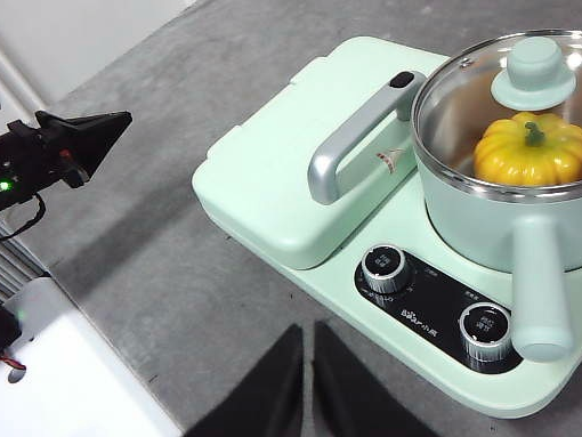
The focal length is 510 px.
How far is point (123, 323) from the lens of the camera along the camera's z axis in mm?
515

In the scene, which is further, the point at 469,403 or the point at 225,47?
the point at 225,47

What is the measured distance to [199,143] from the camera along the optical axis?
0.665m

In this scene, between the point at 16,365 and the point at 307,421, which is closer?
the point at 307,421

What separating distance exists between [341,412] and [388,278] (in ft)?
0.973

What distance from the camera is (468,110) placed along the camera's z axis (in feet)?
1.276

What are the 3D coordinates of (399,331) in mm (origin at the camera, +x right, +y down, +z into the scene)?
(77, 80, 363)

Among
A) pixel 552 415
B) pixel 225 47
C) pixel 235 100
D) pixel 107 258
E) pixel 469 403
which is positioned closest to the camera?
pixel 469 403

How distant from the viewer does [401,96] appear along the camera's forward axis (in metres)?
0.415

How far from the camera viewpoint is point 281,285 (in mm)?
486

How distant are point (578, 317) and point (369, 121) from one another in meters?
0.205

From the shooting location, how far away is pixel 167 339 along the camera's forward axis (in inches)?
19.19

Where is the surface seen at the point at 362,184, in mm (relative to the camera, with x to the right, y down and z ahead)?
(59, -28, 421)

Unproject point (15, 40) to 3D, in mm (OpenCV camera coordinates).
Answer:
(-698, -452, 1331)

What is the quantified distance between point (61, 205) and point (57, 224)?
0.107 feet

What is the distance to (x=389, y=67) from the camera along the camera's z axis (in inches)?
19.57

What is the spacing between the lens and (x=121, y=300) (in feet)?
1.756

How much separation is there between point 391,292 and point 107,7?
1364 millimetres

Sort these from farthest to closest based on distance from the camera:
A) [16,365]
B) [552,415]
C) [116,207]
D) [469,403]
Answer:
[116,207]
[16,365]
[552,415]
[469,403]

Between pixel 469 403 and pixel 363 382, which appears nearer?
pixel 363 382

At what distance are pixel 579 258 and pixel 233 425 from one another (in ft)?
1.086

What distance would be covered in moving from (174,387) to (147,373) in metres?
0.033

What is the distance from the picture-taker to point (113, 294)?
543mm
